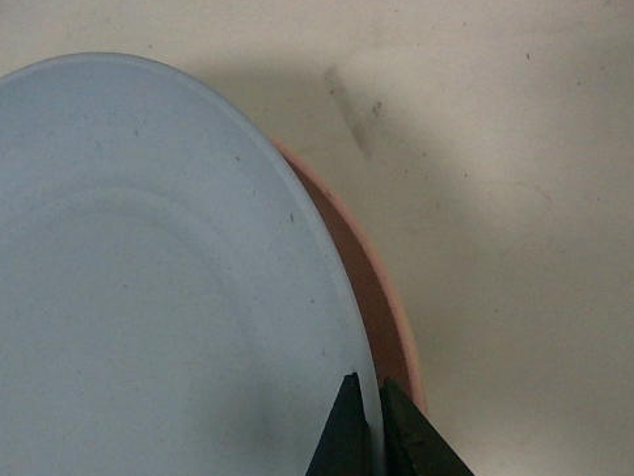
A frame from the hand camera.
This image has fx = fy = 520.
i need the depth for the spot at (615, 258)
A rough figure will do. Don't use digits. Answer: Fifteen centimetres.
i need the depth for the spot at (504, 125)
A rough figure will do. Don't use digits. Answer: Eighteen centimetres.
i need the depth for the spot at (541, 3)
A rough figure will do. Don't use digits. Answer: Eighteen centimetres.
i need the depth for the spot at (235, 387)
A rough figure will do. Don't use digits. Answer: Thirteen centimetres.
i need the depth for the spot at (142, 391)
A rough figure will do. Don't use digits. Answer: Fourteen centimetres.
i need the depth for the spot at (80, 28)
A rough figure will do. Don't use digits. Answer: Twenty-five centimetres.
